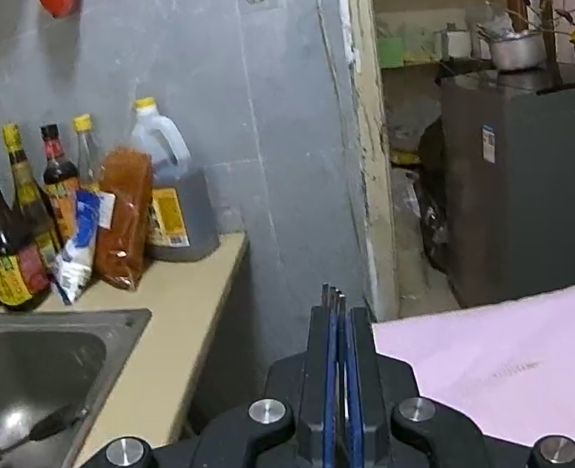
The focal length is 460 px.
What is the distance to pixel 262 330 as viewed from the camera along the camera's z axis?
0.862m

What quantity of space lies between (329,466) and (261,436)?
0.013m

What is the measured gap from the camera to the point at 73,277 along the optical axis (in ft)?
2.109

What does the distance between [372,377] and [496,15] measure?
78.80 inches

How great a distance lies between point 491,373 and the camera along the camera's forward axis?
36.9 cm

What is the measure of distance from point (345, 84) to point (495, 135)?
1.974 feet

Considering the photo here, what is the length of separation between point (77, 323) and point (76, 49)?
447mm

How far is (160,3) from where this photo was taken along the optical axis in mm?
638

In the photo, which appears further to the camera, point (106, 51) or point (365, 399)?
point (106, 51)

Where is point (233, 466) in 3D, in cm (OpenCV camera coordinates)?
(-0.9, 3.7, 6.6)

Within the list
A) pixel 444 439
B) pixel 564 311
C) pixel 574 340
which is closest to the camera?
pixel 444 439

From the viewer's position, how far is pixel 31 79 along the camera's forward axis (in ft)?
2.295

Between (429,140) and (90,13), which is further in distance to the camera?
(429,140)

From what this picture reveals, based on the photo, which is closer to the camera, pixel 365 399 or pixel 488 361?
pixel 365 399

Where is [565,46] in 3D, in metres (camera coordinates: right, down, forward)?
(0.884, -0.597, 1.177)

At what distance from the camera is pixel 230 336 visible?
0.872 m

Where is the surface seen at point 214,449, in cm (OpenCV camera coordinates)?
(-1.3, 3.6, 7.0)

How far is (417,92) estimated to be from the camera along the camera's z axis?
184.4cm

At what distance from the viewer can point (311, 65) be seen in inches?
26.28

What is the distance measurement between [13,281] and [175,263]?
263 mm

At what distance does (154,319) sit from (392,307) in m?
0.459

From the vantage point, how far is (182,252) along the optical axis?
27.47 inches

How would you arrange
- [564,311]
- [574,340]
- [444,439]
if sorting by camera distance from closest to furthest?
[444,439] < [574,340] < [564,311]
